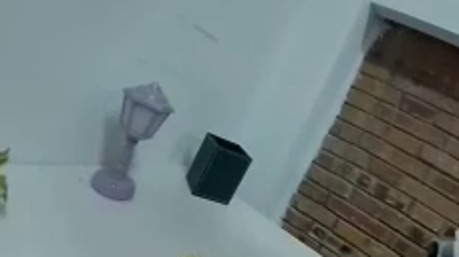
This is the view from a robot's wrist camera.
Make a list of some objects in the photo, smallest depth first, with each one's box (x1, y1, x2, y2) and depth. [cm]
- purple lamp post figurine: [91, 82, 173, 201], 42.1 cm
- black square cup: [187, 133, 252, 205], 60.7 cm

